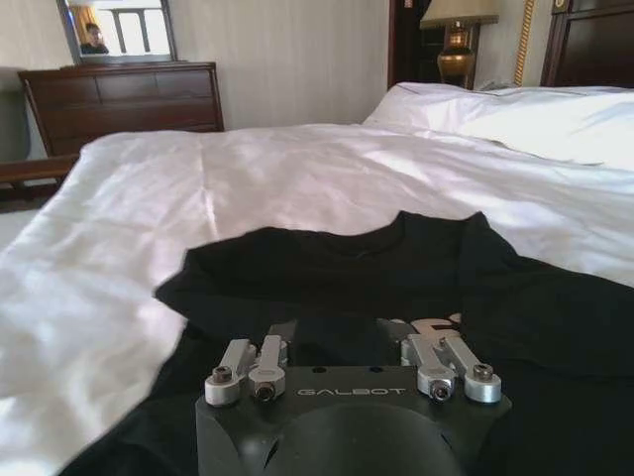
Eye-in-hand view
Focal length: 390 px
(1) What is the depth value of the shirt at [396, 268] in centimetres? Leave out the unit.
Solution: 42.6
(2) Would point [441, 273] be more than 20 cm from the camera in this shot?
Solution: Yes.
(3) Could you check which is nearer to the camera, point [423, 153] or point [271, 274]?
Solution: point [271, 274]
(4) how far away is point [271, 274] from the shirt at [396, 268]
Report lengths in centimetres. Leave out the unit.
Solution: 13.6
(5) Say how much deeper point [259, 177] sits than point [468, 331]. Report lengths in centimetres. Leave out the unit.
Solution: 45.6
